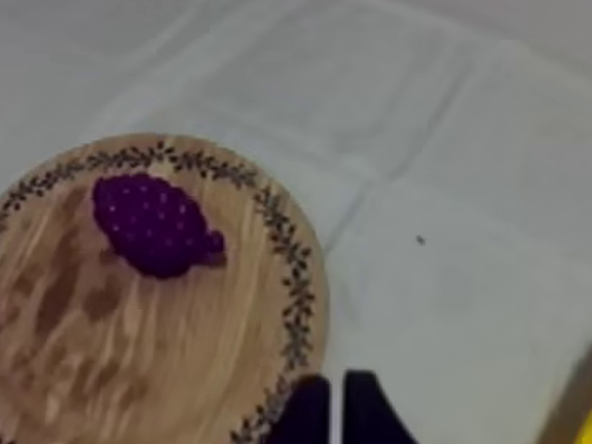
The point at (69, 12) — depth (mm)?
Around 628 millimeters.
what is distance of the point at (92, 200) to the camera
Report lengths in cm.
Around 50 centimeters.
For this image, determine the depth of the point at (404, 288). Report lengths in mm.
Around 458 millimeters.
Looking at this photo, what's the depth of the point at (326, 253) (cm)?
Around 47 centimeters.
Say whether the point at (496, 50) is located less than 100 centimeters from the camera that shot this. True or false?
True.
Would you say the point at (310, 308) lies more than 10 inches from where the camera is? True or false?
True.
